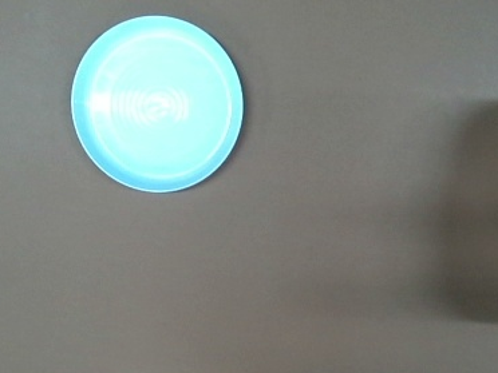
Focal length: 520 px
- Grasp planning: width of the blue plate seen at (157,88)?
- 185 mm
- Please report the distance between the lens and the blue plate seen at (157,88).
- 564 mm
